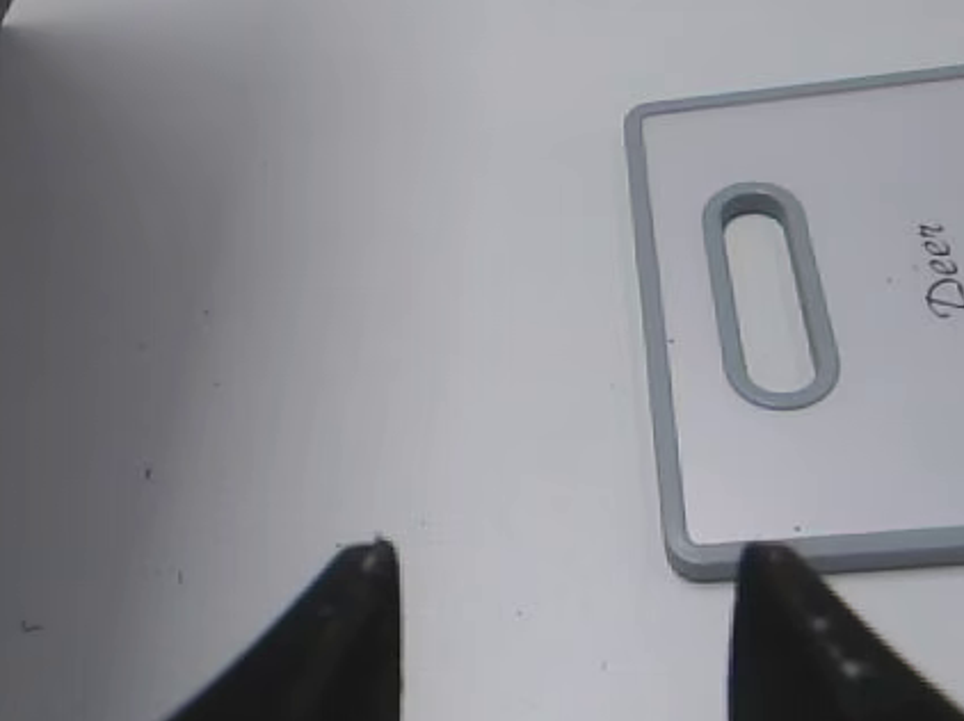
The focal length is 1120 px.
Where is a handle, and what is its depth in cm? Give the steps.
Pixel: (748, 199)
Edges: (716, 308), (821, 283)
Span in pixels = √((821 - 716)² + (308 - 283)²) = 108 px
Actual span ≈ 3.9 cm
Distance from the camera = focal length × actual span / span in pixels = 1120 × 3.9 / 108 = 40.4 cm
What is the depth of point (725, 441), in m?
0.378
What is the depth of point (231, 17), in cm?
57.7
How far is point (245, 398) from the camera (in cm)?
42.1
